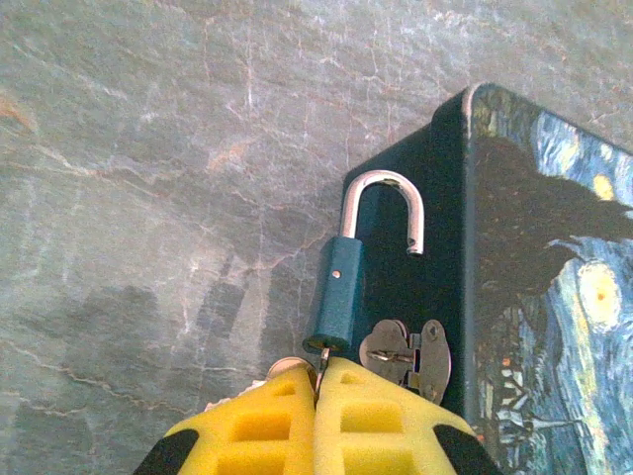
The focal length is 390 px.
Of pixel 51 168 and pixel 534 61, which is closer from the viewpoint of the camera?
pixel 51 168

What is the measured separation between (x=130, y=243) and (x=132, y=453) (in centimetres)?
6.9

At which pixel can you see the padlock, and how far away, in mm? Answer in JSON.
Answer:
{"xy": [335, 291], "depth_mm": 87}

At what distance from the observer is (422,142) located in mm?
125

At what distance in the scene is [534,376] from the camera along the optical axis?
104mm

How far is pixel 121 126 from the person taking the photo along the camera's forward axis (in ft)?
0.465

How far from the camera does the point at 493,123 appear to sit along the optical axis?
0.376ft

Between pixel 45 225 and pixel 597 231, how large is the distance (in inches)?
7.22

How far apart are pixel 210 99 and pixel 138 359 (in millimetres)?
103

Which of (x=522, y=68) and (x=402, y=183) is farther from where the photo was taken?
(x=522, y=68)

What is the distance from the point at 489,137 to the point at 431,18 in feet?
0.514

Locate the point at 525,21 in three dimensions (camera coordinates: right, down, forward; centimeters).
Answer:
(15.3, -15.6, 27.6)

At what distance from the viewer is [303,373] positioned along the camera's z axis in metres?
0.084

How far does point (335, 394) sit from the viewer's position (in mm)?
74

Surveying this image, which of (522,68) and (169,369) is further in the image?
(522,68)

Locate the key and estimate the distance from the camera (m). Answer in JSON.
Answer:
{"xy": [323, 361], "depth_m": 0.089}

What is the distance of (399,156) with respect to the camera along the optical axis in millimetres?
134

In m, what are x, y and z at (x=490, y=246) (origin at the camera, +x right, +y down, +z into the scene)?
(0.048, 0.002, 0.105)

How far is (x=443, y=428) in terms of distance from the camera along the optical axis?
61 mm
